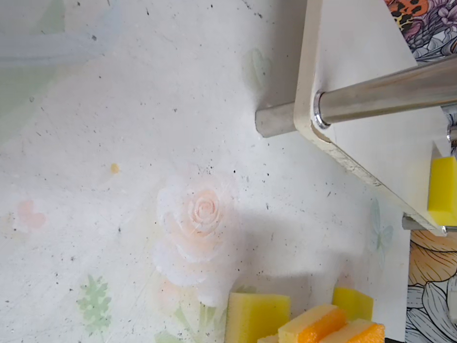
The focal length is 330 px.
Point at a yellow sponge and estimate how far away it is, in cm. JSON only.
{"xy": [446, 182], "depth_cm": 50.6}
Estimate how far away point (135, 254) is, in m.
0.228
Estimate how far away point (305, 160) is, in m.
0.384
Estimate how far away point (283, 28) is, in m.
0.356
